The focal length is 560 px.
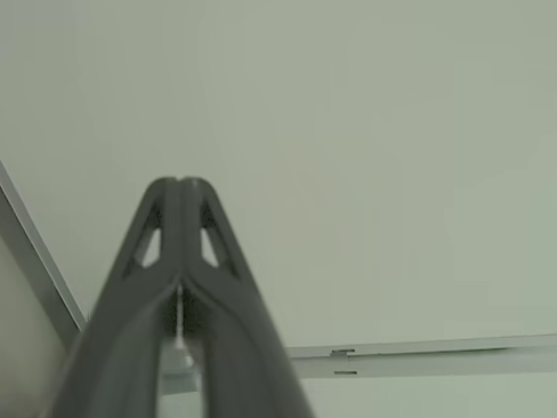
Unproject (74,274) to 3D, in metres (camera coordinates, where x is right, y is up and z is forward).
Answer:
(-0.296, -0.099, 0.793)

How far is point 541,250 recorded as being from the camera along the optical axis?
0.749m

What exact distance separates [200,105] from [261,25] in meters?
0.115

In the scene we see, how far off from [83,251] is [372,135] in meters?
0.418

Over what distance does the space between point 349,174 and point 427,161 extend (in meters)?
0.084

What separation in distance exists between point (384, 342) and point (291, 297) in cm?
15.8

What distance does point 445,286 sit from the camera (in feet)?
2.614

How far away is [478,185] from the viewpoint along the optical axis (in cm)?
68.9

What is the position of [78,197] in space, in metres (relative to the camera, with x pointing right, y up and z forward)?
(-0.260, 0.015, 0.703)

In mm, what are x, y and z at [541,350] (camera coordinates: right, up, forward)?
(361, -195, 877)

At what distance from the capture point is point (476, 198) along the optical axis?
0.702 meters

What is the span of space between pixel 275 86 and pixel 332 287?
1.032ft

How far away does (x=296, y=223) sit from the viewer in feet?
2.397

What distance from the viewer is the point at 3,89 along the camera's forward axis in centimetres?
60.4

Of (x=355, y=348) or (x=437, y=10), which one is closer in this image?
(x=437, y=10)

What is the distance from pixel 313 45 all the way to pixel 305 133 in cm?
10.6

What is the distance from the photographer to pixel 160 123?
636mm

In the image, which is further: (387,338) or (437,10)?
(387,338)

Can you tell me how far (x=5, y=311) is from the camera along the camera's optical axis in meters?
0.777

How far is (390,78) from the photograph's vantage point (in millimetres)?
604
